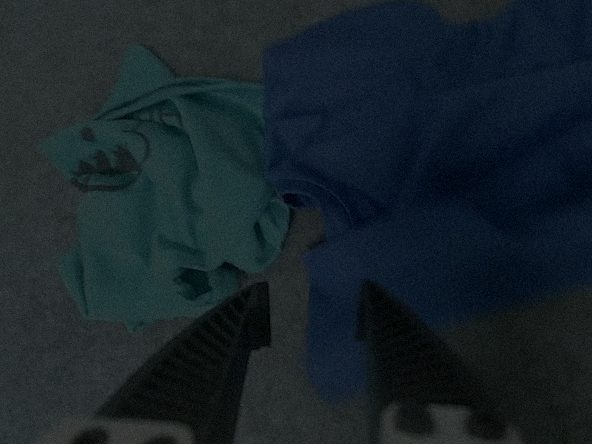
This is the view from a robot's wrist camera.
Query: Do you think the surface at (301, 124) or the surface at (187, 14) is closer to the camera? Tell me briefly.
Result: It looks like the surface at (301, 124) is nearer.
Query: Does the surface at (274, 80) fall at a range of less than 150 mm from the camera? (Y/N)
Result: N.
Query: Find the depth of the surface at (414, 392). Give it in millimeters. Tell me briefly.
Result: 84 mm.
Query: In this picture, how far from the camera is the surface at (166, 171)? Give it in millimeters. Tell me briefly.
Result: The camera is 261 mm from the surface at (166, 171).
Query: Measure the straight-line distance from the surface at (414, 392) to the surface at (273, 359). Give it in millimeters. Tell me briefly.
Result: Around 202 mm.
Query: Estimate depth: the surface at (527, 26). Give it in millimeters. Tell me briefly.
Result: Depth: 259 mm.
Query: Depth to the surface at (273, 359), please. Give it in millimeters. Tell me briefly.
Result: Close to 274 mm.
